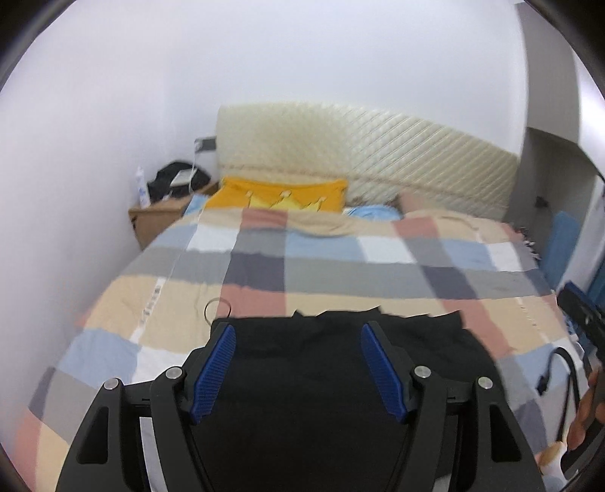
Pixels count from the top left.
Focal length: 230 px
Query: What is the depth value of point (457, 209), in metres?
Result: 1.052 m
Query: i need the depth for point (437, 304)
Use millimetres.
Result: 578 mm
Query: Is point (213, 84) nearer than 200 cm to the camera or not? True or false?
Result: true
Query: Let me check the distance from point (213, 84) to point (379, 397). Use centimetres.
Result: 150.1 cm
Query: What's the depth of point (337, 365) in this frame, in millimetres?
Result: 278 mm
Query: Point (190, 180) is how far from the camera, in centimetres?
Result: 115.0 cm
